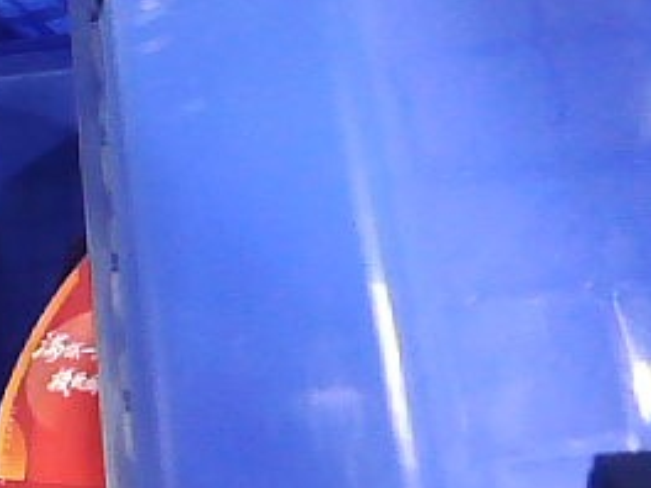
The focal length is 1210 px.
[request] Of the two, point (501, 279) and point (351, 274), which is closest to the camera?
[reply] point (351, 274)
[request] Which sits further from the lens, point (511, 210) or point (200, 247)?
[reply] point (511, 210)
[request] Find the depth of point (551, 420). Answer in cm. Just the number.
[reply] 27.9
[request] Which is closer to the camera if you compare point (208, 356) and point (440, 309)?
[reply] point (208, 356)
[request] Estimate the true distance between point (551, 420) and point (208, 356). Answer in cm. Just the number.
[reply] 18.6
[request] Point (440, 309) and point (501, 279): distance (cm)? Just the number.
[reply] 1.6
